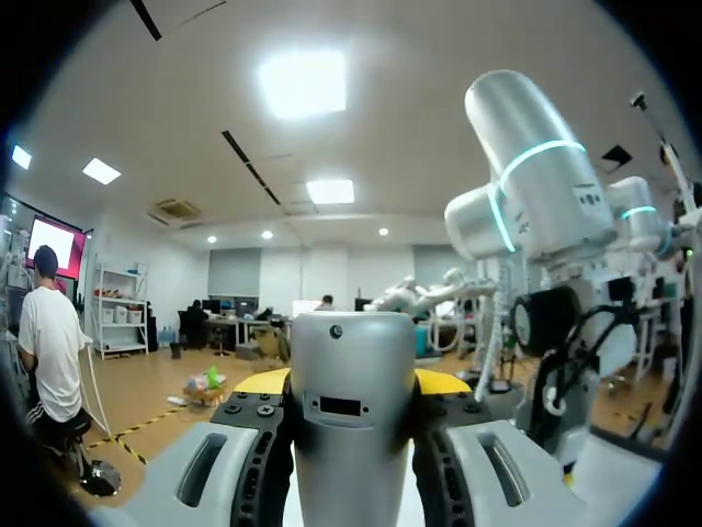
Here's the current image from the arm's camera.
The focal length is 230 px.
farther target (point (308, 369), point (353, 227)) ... Point (353, 227).
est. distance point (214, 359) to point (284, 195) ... 315 cm.
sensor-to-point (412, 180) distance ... 283 cm.
